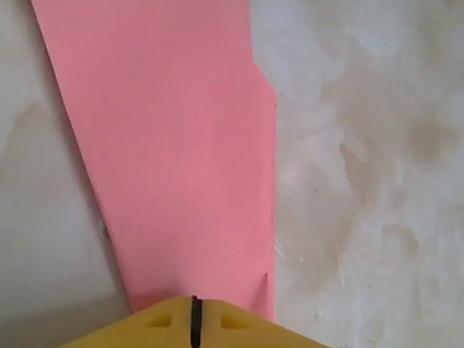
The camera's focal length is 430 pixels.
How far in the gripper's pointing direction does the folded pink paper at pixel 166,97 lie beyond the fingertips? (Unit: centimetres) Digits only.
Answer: 2.7
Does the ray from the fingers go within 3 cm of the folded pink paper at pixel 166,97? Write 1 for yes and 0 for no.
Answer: 0
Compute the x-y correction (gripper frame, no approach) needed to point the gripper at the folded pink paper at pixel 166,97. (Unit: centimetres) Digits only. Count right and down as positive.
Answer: -0.7, -4.2
